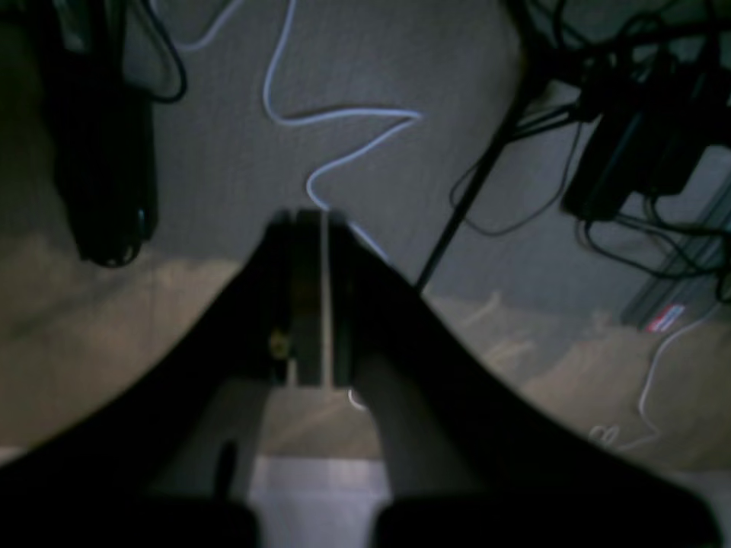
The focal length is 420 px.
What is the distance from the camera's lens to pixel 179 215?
0.730 feet

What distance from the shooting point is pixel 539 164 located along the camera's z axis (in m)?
0.26

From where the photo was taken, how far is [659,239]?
1.051ft

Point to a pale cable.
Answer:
(349, 112)

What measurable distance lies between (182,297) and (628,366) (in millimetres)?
389

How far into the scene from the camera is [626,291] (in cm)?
34.3

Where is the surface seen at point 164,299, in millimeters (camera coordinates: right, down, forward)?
(-126, 16, 250)

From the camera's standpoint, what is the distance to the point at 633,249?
0.32m

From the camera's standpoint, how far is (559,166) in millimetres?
265

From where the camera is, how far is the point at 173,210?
0.722 ft

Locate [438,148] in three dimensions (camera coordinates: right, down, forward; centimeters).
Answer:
(4.0, -7.1, 24.0)

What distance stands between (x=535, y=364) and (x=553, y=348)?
0.02 metres

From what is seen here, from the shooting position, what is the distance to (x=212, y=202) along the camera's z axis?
0.22 meters

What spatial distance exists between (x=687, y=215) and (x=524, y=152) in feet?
0.48
